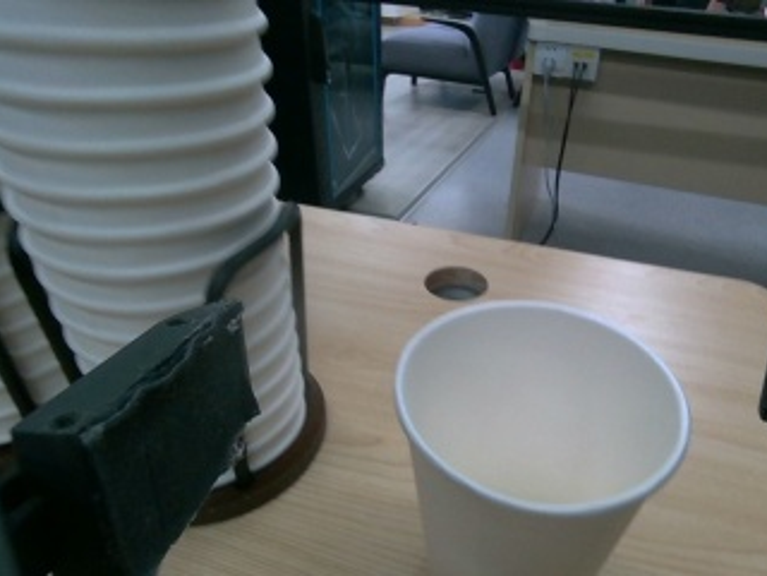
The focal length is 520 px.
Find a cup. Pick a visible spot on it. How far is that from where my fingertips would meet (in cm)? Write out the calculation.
Where the fingertips would meet: at (502, 318), depth ~ 11.2 cm
Cup: at (540, 442), depth ~ 21.5 cm
Forward = object depth - fingertip depth = 21.5 - 11.2 = 10.3 cm
Right of the fingertips ~ 2.4 cm
Down from the fingertips ~ 5.8 cm
Distance = sqrt(forward**2 + right**2 + down**2) = sqrt(10.3**2 + 2.4**2 + 5.8**2) = 12.1 cm
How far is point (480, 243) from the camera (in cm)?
46.8
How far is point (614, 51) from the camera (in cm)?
137.2
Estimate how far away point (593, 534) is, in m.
0.137
